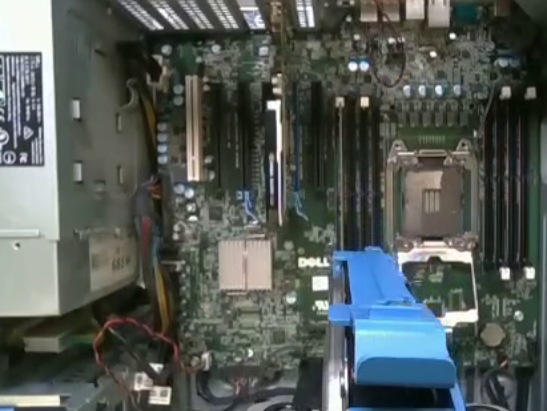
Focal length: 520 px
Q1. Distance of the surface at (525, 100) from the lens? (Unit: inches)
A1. 16.2 in

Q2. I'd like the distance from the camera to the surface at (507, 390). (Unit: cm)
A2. 43.8 cm

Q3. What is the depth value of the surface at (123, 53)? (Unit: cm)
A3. 40.3 cm

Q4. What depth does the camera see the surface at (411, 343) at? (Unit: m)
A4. 0.095 m

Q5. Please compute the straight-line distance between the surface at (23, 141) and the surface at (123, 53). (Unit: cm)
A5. 12.3 cm

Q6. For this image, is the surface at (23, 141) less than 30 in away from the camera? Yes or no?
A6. Yes

